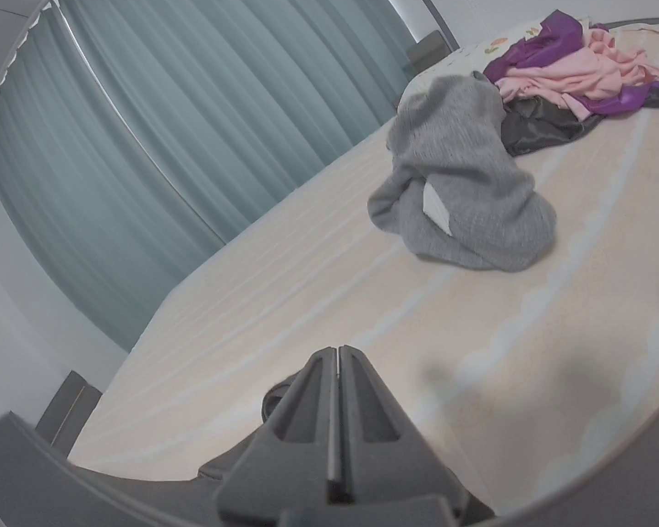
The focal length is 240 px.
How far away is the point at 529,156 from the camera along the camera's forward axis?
0.674 feet

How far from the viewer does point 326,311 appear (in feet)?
0.829

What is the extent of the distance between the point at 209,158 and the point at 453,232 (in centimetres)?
139.9

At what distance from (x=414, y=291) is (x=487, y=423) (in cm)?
11.6

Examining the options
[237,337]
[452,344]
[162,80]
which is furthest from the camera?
[162,80]

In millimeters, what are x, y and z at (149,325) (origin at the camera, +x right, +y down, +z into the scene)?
(-802, 299, 907)

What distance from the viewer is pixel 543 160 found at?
18.6 centimetres

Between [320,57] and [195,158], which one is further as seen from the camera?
[195,158]

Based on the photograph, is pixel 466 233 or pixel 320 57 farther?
pixel 320 57

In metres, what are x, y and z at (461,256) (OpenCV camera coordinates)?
(0.100, -0.003, 0.166)

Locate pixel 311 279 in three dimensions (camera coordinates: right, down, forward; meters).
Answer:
(-0.024, 0.022, 0.323)

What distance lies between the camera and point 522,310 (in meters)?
0.124

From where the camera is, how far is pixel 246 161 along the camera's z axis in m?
1.219

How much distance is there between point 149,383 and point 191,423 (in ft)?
0.920

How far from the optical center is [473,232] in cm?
14.3

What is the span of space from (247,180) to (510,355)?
55.11 inches

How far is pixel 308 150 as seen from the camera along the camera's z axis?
1.245 meters

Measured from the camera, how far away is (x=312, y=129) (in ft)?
3.911

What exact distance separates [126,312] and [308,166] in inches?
73.49

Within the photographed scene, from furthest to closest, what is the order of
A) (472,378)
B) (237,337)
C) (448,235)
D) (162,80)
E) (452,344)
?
(162,80) > (237,337) > (448,235) > (452,344) > (472,378)

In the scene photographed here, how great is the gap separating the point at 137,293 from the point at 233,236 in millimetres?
965

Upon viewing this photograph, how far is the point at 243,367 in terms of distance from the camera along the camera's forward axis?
26.7 centimetres

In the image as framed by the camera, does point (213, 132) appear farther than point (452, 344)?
Yes
